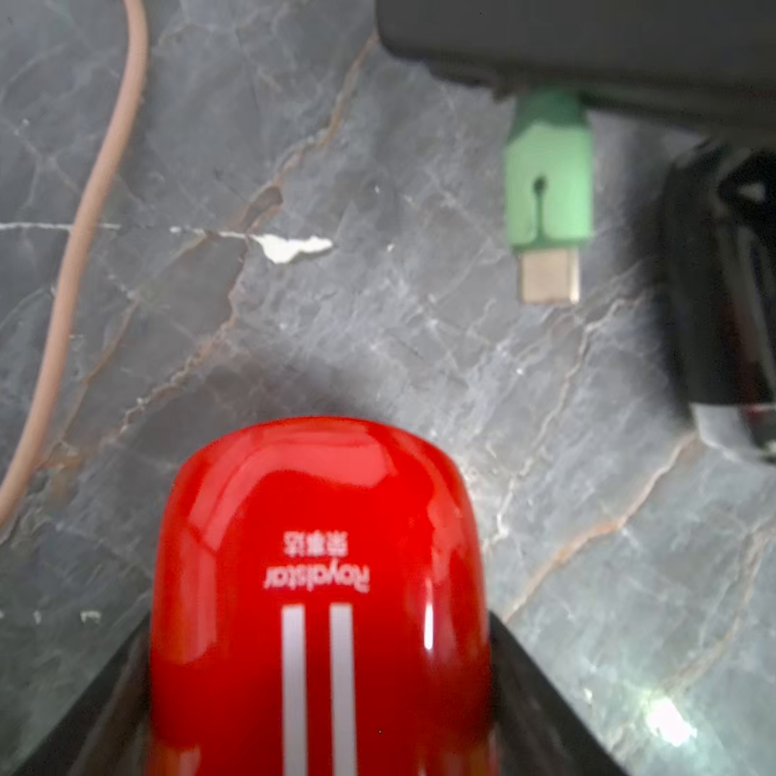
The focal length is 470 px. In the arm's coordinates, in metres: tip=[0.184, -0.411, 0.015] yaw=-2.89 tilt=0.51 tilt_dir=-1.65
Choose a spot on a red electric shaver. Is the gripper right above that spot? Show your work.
Red electric shaver: at (318, 573)
Where the gripper would land: (316, 606)
Gap right in the picture ≈ -0.006 m
Gap up in the picture ≈ 0.022 m
Picture right, in the arm's axes = (cos(yaw), sin(yaw)) = (cos(-2.89), sin(-2.89)) = (-0.969, -0.249)
Picture up, in the arm's axes = (-sin(yaw), cos(yaw)) = (0.249, -0.969)
Move = gap right × picture right + gap up × picture up = -0.006 × (-0.969, -0.249) + 0.022 × (0.249, -0.969) = (0.011, -0.020) m
Goal = tip + move = (0.184, -0.411) + (0.011, -0.020) = (0.195, -0.431) m
Distance to move = √(0.011² + (-0.020)²) = 0.023 m
Lined up (within 0.02 m)? 0.023 ≥ 0.02, so no
